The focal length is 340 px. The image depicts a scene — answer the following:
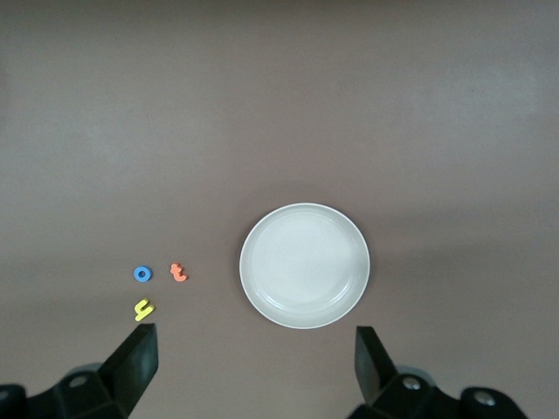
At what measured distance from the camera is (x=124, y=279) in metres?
0.53

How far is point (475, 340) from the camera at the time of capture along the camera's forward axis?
55.5 cm

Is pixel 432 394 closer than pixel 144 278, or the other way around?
pixel 432 394

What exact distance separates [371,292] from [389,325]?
0.06 m

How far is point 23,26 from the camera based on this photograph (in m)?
0.48

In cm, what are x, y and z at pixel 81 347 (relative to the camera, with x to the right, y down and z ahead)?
(-32.7, 22.4, 54.8)

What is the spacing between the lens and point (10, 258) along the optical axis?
20.71 inches

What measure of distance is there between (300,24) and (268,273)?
14.73 inches

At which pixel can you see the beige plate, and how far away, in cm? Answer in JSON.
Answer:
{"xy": [305, 265], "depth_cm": 53.2}

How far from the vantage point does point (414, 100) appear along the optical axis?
19.81 inches

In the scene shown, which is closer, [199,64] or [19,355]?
[199,64]

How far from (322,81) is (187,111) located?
0.20 metres

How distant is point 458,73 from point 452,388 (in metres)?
0.51

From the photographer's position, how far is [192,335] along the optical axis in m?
0.55

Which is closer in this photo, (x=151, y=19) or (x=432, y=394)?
(x=432, y=394)

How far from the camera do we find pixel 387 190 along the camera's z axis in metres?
0.52

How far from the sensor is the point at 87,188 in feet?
1.69

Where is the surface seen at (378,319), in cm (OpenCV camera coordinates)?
(15.8, 17.6, 54.8)
